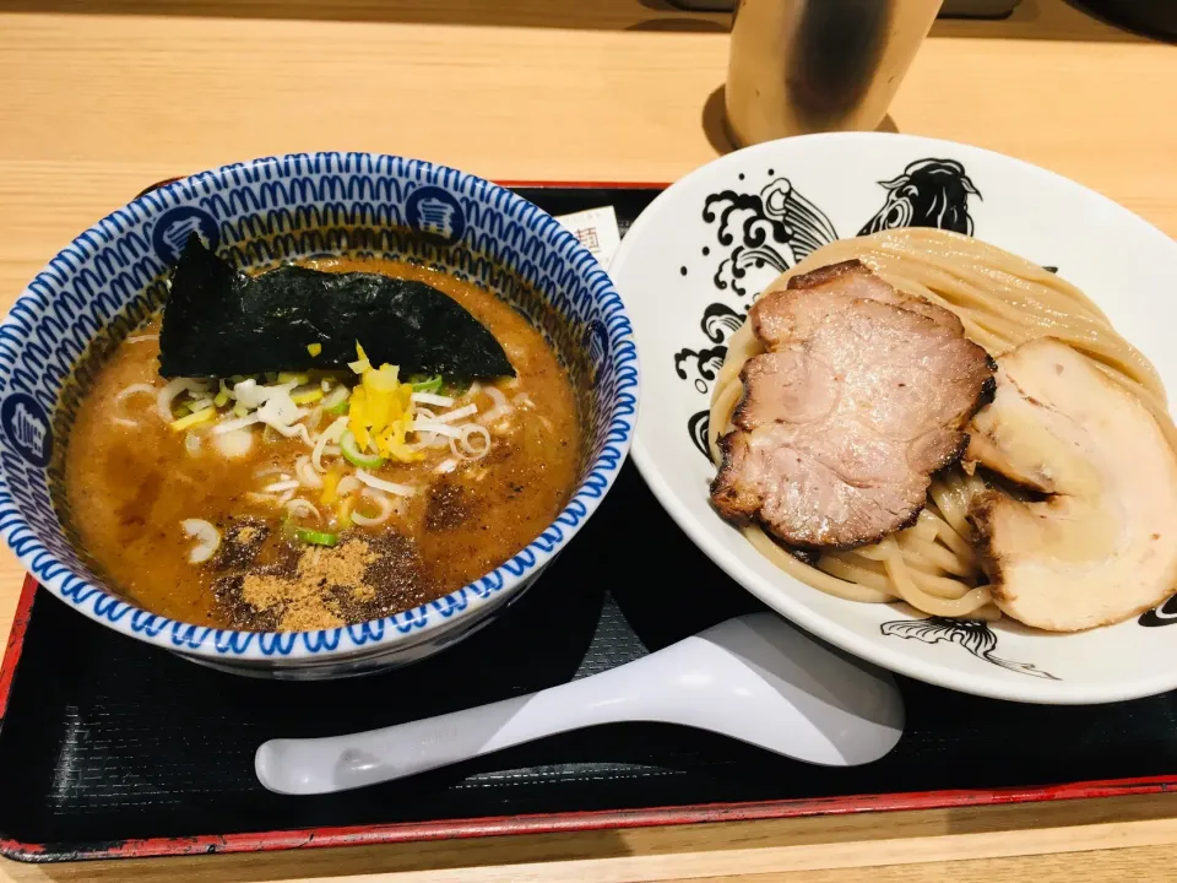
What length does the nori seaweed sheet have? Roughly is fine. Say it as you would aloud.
Nine centimetres.
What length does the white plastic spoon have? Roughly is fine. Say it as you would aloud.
Seventeen centimetres.
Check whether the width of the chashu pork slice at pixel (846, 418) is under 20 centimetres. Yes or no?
Yes.
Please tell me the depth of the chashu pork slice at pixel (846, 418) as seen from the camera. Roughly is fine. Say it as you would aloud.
Thirty-one centimetres.
